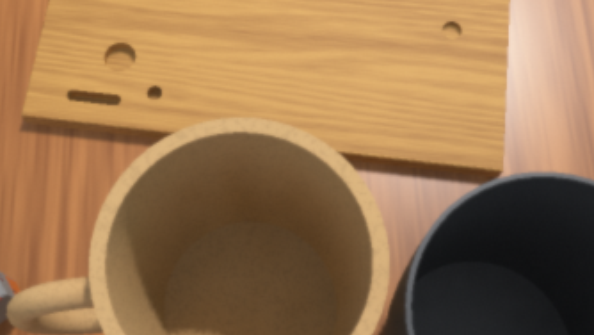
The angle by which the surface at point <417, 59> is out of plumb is 90 deg.
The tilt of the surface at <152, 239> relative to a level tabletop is 86 deg.
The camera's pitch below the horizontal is 71 deg.
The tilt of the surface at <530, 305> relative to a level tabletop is 0 deg.
